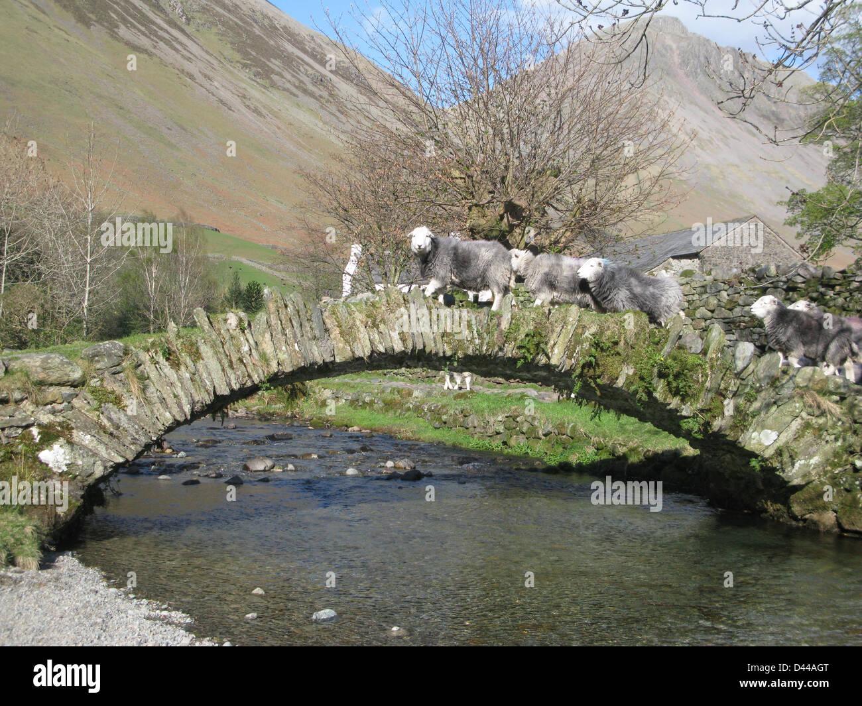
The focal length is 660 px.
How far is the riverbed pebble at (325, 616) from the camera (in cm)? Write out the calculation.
Edge pixels: (311, 618), (337, 614)
True size ≈ 25.4 cm
Size in pixels = √((337 - 311)² + (618 - 614)²) = 26 px
Depth = focal length · true size / size in pixels = 660 · 25.4 / 26 = 644.8 cm
